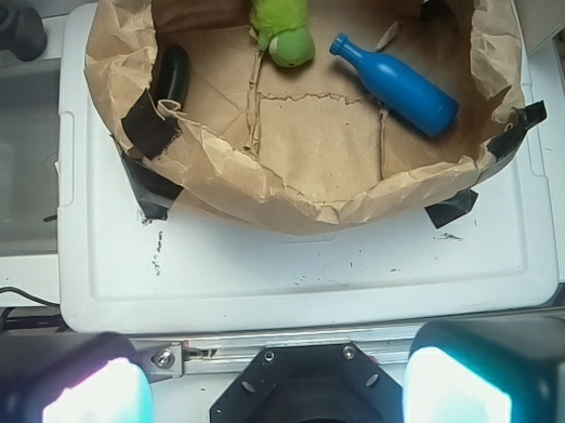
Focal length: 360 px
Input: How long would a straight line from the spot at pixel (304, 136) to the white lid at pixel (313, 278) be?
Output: I get 118 mm.
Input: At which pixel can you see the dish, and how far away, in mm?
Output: I can't tell, because I don't see any dish.
